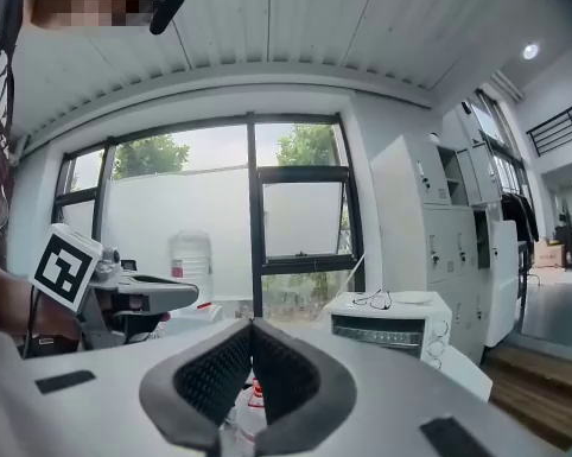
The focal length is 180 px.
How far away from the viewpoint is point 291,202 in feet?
5.510

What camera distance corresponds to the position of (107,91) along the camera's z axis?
991 millimetres

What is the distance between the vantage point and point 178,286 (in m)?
0.188

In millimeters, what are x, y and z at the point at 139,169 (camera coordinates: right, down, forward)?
(-1485, -634, 1418)

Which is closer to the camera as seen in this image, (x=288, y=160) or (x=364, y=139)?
(x=364, y=139)

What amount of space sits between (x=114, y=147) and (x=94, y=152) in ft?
1.043

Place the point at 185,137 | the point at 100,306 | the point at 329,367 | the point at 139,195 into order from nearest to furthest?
the point at 329,367
the point at 100,306
the point at 139,195
the point at 185,137

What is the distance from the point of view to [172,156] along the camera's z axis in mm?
1482

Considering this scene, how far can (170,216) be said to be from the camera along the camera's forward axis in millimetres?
1388

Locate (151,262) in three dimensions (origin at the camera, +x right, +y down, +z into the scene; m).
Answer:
(-1.194, 0.315, 1.307)

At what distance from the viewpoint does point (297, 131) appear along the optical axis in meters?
1.749

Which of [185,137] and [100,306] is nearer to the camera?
[100,306]

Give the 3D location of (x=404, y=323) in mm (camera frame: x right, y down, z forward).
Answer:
(383, 293, 495)

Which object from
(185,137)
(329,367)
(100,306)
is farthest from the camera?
(185,137)

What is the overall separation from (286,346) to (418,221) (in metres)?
1.165

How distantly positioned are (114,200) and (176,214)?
78.7 cm

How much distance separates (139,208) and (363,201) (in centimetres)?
205.5

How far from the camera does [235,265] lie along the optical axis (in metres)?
1.422

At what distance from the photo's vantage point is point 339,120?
5.629 feet

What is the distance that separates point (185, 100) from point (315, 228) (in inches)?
67.33

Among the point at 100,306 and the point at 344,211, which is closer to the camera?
the point at 100,306

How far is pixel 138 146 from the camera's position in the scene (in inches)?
56.44

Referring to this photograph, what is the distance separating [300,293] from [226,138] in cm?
167.4
